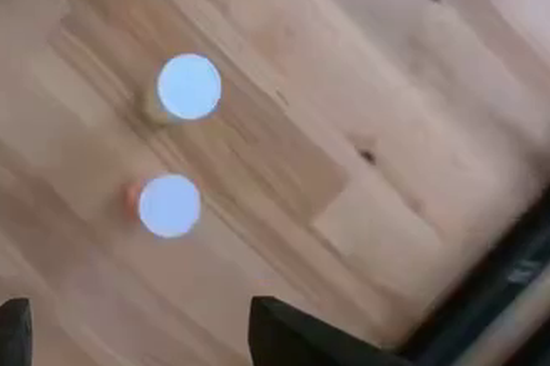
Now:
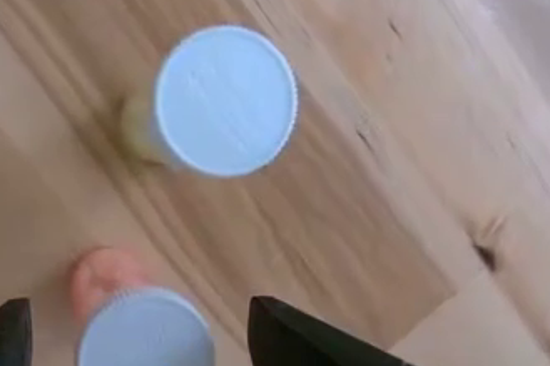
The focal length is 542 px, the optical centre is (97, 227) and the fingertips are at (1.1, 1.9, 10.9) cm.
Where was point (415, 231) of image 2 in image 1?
[320, 145]
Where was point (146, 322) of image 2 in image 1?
[168, 184]
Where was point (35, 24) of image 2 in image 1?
[91, 60]
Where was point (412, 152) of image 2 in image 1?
[311, 100]
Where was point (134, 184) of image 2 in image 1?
[154, 138]
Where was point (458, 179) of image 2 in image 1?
[342, 112]
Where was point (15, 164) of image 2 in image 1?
[87, 134]
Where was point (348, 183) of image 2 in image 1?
[276, 122]
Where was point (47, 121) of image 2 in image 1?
[102, 110]
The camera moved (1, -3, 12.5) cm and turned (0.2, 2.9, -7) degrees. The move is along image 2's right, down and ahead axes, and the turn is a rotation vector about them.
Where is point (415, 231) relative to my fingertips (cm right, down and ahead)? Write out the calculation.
In image 1: (320, 145)
Lens distortion: small
Without the rotation = (320, 145) rotated by (-0.2, -2.9, 7) degrees = (296, 174)
Parallax in x = 296 - 415 = -119 px
Pixels from centre = 296 - 97 = 199 px
Depth = (focal length * move right - pixels from centre * move ahead) / parallax = (542 * 1 - 199 * 12.5) / (-119) = (542 - 2487.5) / (-119) = -1945.5 / (-119) = 16.3 cm
Right of the camera = (x - centre x) * depth / focal length = (415 - 97) * 16.3 / 542 = 9.6 cm
Down from the camera = (y - centre y) * depth / focal length = (231 - 227) * 16.3 / 542 = 0.1 cm
Offset = (right, down, depth) - fingertips = (9.6, 0.1, 16.3) - (1.1, 1.9, 10.9) = (8.5, -1.8, 5.4) cm
Between the fingers? no
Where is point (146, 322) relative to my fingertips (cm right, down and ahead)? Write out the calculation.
In image 1: (168, 184)
Lens distortion: small
Without the rotation = (168, 184) rotated by (-0.2, -2.9, 7) degrees = (145, 193)
Parallax in y = 193 - 322 = -129 px
Pixels from centre = 193 - 227 = -34 px
Depth = (focal length * move down - pixels from centre * move ahead) / parallax = (542 * (-3) - (-34) * 12.5) / (-129) = (-1626 - (-425)) / (-129) = -1201 / (-129) = 9.3 cm
Right of the camera = (x - centre x) * depth / focal length = (146 - 97) * 9.3 / 542 = 0.8 cm
Down from the camera = (y - centre y) * depth / focal length = (322 - 227) * 9.3 / 542 = 1.6 cm
Offset = (right, down, depth) - fingertips = (0.8, 1.6, 9.3) - (1.1, 1.9, 10.9) = (-0.3, -0.3, -1.6) cm
Between the fingers? yes
